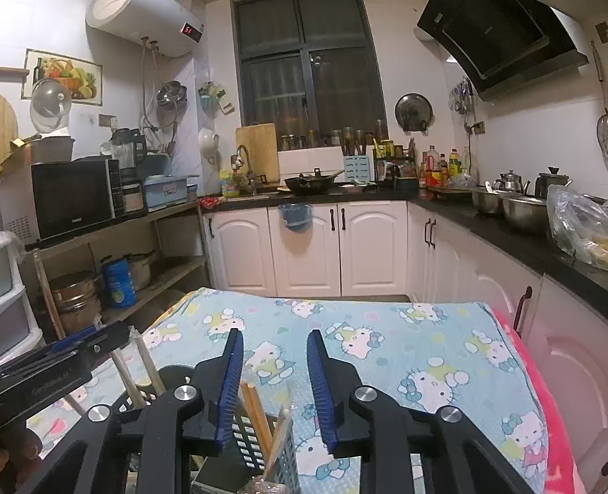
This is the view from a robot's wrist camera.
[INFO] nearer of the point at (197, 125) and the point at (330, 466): the point at (330, 466)
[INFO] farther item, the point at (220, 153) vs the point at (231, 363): the point at (220, 153)
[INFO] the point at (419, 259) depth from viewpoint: 1409 millimetres
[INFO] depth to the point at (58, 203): 705 millimetres
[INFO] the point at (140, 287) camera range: 1184 millimetres
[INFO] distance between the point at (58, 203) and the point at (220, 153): 1584 millimetres
